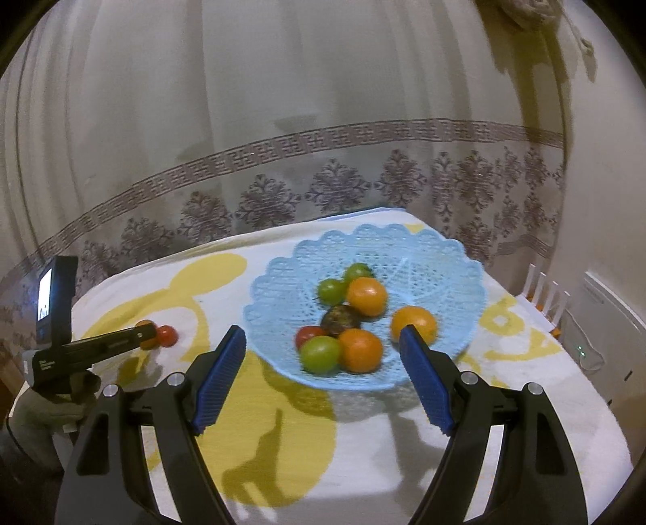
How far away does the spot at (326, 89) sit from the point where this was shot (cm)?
41.4 cm

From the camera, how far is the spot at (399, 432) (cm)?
13.7 cm

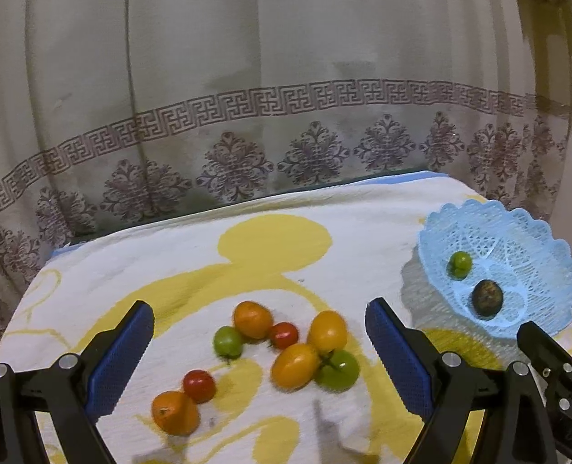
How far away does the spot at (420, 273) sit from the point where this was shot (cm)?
29.6 cm

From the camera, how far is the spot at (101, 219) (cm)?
45.5 cm

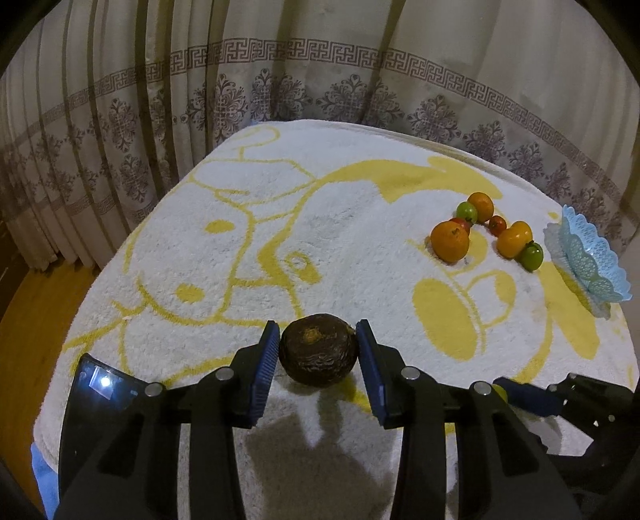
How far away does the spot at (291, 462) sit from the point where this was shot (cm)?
9.5 cm

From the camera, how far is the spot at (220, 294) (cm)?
15.8 cm

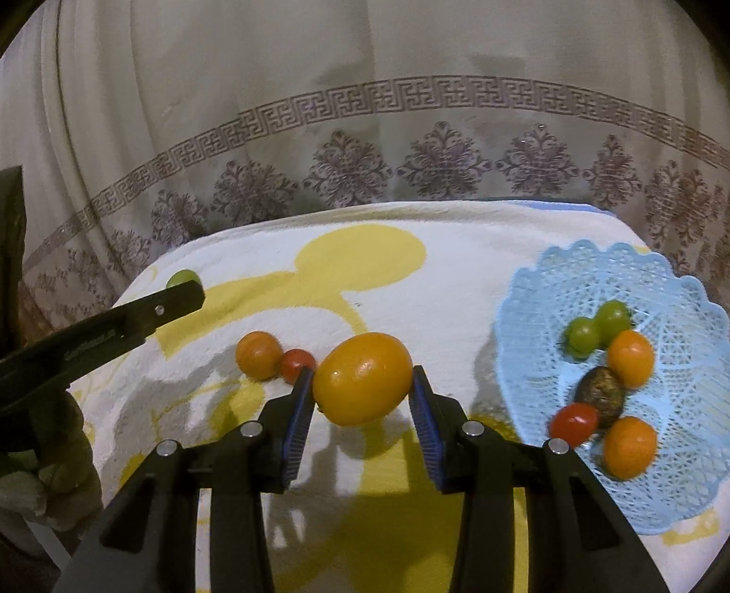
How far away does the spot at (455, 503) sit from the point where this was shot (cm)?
12.6 cm

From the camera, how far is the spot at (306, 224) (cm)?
40.5 cm

